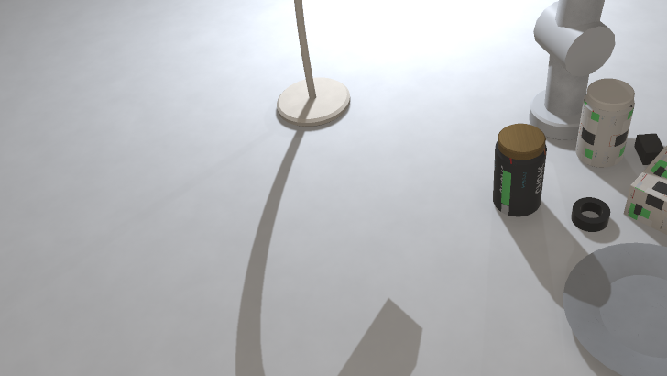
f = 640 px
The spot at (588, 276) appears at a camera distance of 864 mm.
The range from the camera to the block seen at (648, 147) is 1003 mm.
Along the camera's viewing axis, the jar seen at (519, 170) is 900 mm out.
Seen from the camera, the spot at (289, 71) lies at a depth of 1344 mm.
